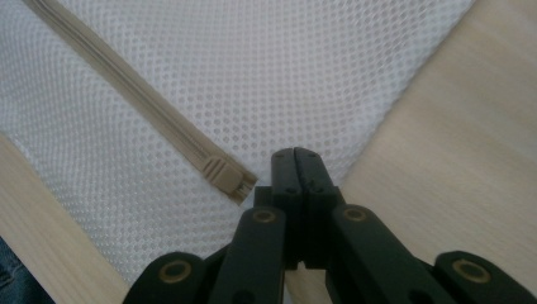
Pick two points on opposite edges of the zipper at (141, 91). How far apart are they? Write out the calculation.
Actual size ≈ 1.3 cm
Opposite edges: (131, 103), (149, 83)
Apparent size = √((149 - 131)² + (103 - 83)²) = 27 px
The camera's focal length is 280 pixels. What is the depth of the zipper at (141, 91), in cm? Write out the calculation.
Distance from the camera = focal length × actual size / apparent size = 280 × 1.3 / 27 = 13.5 cm
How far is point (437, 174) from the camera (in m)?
0.121
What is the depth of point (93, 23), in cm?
14.9
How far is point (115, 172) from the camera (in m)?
0.137
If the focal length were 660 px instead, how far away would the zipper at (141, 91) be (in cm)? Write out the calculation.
Distance from the camera = focal length × actual size / apparent size = 660 × 1.3 / 27 = 31.8 cm
